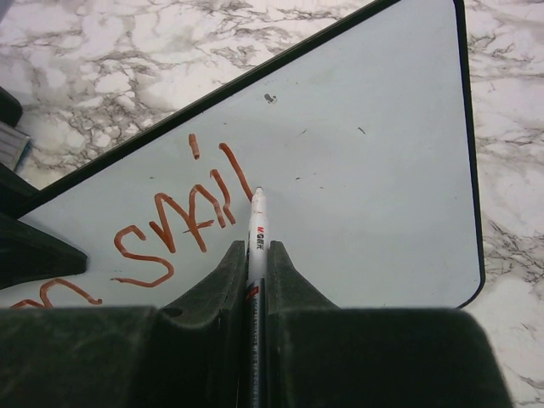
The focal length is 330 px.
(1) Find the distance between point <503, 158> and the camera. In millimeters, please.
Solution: 398
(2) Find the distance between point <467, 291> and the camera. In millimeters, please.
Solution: 323
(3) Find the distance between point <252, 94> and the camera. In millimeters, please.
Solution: 169
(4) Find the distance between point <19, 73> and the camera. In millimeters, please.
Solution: 532
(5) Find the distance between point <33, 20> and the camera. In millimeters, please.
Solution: 566
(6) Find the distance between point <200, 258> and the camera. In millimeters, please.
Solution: 204
